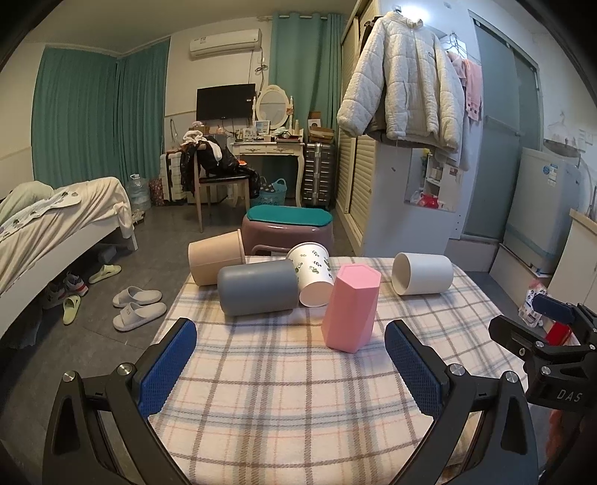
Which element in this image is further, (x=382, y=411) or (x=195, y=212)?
(x=195, y=212)

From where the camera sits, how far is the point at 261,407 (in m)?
0.193

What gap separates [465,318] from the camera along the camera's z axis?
0.971ft

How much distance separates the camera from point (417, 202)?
117.4cm

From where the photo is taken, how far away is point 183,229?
188.4 centimetres

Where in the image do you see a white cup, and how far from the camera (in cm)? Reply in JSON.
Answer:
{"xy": [423, 274], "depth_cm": 32.5}

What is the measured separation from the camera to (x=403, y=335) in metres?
0.090

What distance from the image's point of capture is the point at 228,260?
337 millimetres

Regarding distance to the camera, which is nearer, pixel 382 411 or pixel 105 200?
pixel 382 411

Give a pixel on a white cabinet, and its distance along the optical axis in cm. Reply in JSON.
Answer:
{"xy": [406, 208], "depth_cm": 118.2}

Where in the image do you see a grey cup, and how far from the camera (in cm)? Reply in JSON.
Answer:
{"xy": [258, 287], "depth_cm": 28.8}

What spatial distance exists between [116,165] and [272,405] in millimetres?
3889

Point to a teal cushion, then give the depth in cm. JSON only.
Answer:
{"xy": [290, 216], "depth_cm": 82.4}

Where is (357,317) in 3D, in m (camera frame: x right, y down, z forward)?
(0.074, 0.069, 0.238)

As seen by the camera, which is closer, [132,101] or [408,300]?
[408,300]

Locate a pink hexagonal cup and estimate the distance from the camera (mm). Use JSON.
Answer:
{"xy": [350, 307], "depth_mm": 234}

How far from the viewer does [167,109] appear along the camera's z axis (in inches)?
90.34

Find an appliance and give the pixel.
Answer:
[540,208]

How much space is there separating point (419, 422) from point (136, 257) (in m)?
1.794

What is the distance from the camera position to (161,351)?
0.075 meters

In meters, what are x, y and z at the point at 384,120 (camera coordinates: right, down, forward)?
(0.425, -0.607, 0.844)

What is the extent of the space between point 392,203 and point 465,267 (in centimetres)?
88.6

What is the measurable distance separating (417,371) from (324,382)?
0.585 feet
